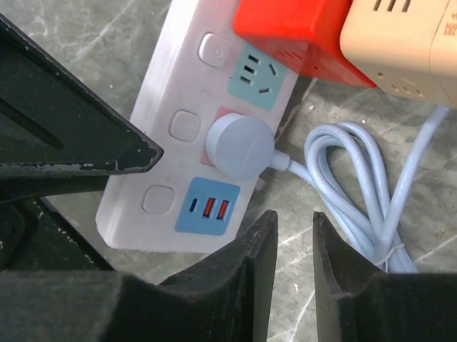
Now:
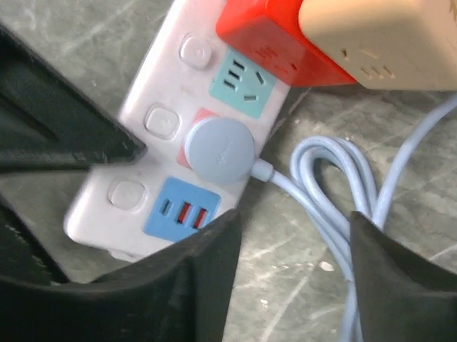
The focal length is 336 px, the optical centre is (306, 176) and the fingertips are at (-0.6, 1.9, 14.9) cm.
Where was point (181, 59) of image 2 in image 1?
[200, 60]
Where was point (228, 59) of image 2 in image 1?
[244, 54]
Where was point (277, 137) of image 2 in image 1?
[291, 125]
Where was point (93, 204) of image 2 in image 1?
[128, 213]
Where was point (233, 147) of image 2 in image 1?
[255, 145]
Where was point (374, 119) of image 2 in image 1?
[390, 98]
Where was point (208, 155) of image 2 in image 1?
[233, 155]
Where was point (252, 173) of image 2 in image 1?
[271, 165]
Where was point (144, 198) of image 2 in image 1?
[173, 199]
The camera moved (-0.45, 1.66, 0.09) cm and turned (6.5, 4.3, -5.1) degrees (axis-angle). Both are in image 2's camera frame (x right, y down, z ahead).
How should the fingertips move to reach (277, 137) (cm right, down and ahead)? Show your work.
Match in image 1: (291, 125)
Lens distortion: small
Corrected for the turn = (291, 125) rotated by (-6.5, -4.3, 5.1) degrees = (269, 161)
Disparity in y = 161 − 137 = 24 px
Pixels from centre = 161 − 176 = -15 px
Depth = (focal length × move down − pixels from centre × move ahead) / disparity = (336 × 1.66 − (-15) × 0.09) / 24 = (557.76 − (-1.35)) / 24 = 559.11 / 24 = 23.3 cm
Right of the camera = (x − centre x) × depth / focal length = (277 − 306) × 23.3 / 336 = -2.0 cm
Down from the camera = (y − centre y) × depth / focal length = (137 − 176) × 23.3 / 336 = -2.7 cm
Offset = (right, down, depth) − fingertips = (-2.0, -2.7, 23.3) − (-0.6, 1.9, 14.9) = (-1.4, -4.6, 8.4) cm
Would the fingertips close on that exact spot? no
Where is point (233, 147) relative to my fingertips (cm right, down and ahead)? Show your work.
Match in image 1: (255, 145)
Lens distortion: small
Corrected for the turn = (255, 145) rotated by (-6.5, -4.3, 5.1) degrees = (230, 177)
Disparity in y = 177 − 147 = 30 px
Pixels from centre = 177 − 176 = 1 px
Depth = (focal length × move down − pixels from centre × move ahead) / disparity = (336 × 1.66 − 1 × 0.09) / 30 = (557.76 − 0.09) / 30 = 557.67 / 30 = 18.6 cm
Right of the camera = (x − centre x) × depth / focal length = (233 − 306) × 18.6 / 336 = -4.0 cm
Down from the camera = (y − centre y) × depth / focal length = (147 − 176) × 18.6 / 336 = -1.6 cm
Offset = (right, down, depth) − fingertips = (-4.0, -1.6, 18.6) − (-0.6, 1.9, 14.9) = (-3.4, -3.5, 3.7) cm
Would the fingertips close on that exact spot? no
